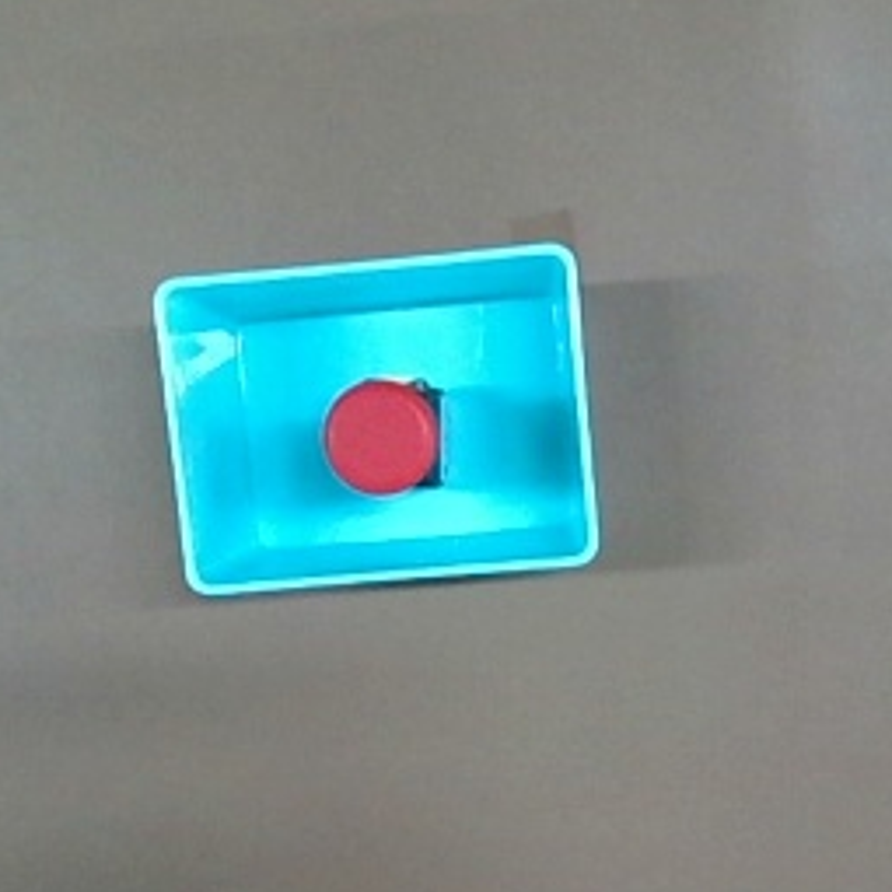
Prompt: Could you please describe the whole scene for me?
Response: A bright blue rectangular bin sits on a plain greyish-brown surface, seen from above. Inside it is an object with a round red top, with something dark showing along its right side.

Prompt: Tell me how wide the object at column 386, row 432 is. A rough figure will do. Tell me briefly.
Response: Something like 0.04 meters.

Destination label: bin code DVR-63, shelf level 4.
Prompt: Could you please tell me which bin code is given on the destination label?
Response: DVR-63

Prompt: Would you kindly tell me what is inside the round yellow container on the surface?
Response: The container is actually rectangular and blue rather than round and yellow, and it holds an object with a round red top.

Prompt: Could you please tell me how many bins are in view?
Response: Just one.

